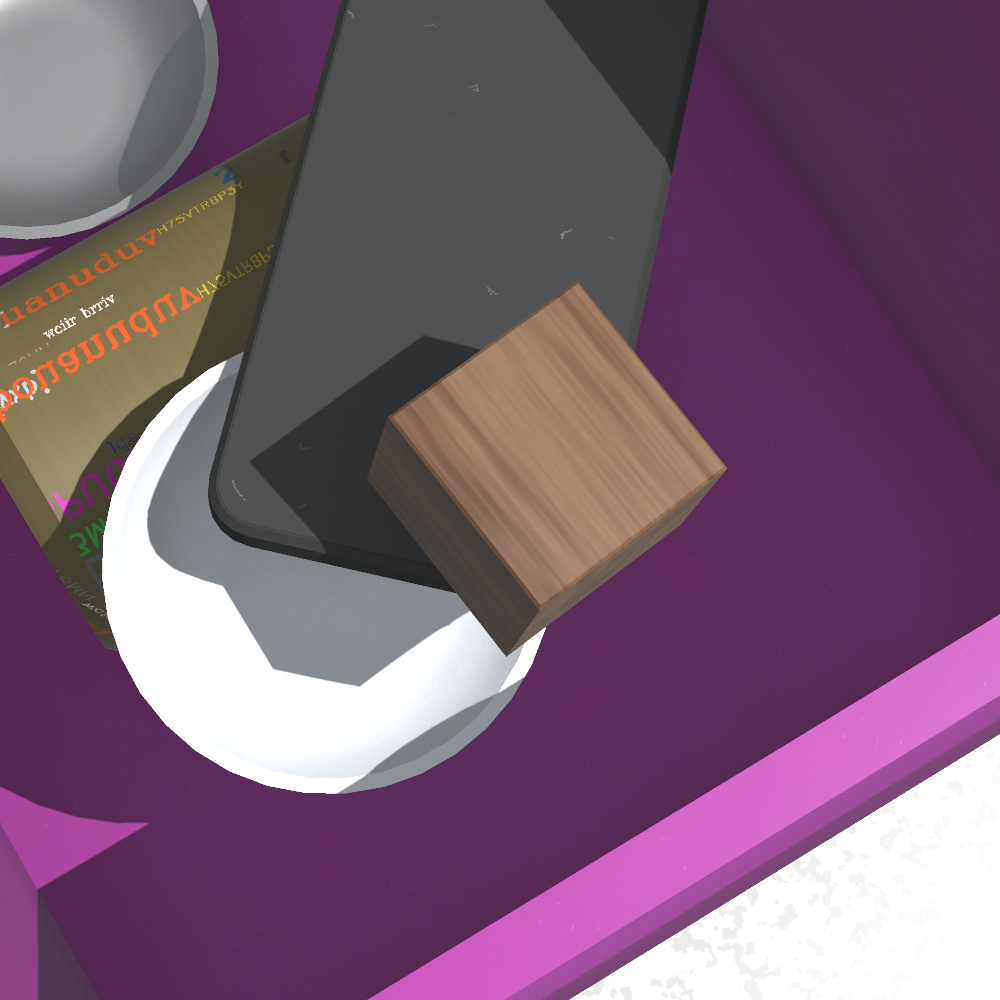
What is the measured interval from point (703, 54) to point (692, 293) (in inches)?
2.42

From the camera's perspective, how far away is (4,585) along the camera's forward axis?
61.4cm

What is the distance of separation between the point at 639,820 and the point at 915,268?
0.459ft

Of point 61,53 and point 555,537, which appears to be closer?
point 555,537

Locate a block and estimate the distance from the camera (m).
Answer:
[541, 467], 0.460 m

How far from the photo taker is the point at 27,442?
53.4 centimetres

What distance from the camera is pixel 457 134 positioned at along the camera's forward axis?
0.536 m

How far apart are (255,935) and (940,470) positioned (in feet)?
0.633

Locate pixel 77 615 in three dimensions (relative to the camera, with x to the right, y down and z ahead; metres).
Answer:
(-0.098, 0.027, 0.613)

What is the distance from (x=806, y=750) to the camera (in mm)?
389

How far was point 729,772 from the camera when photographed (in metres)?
0.606

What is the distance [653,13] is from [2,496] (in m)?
0.192

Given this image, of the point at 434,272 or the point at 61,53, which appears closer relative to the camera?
the point at 434,272

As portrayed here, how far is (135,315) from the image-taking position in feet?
1.779

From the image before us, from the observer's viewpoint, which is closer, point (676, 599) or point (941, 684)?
point (941, 684)

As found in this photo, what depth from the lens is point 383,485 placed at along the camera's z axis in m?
0.492

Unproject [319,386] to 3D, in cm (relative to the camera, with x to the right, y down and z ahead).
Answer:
(-3.5, -2.2, 51.2)

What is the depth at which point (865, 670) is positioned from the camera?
24.08 inches
